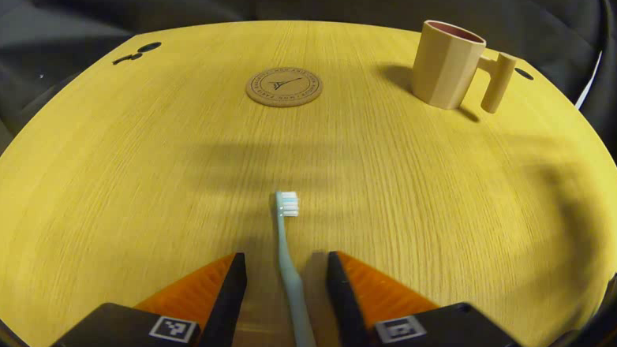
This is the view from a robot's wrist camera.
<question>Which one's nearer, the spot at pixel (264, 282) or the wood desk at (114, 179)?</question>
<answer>Closer: the spot at pixel (264, 282)</answer>
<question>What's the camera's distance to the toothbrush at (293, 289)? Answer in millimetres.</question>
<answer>Close to 134 millimetres.</answer>
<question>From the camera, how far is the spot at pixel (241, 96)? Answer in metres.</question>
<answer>Approximately 0.264 metres.</answer>
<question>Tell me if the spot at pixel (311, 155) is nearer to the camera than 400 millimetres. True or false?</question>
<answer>true</answer>
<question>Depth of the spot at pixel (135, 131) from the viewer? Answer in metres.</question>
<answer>Approximately 0.220 metres.</answer>
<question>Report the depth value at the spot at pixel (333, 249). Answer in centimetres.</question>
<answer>Its depth is about 15.9 centimetres.</answer>
